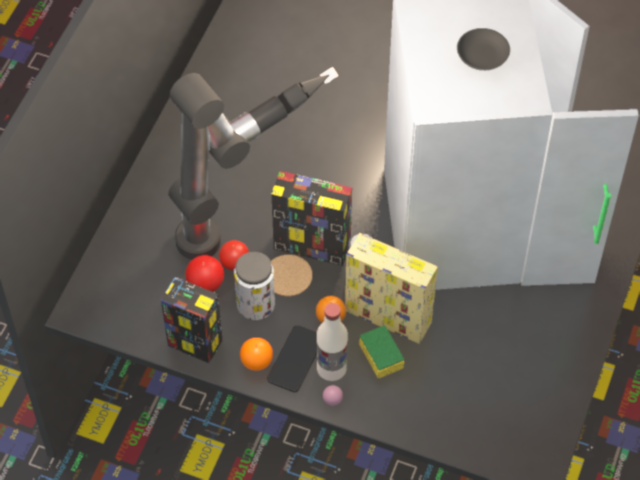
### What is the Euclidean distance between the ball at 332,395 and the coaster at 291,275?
31 cm

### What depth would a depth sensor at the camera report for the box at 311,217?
342 cm

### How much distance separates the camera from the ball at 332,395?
334 cm

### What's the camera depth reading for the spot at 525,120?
304 cm

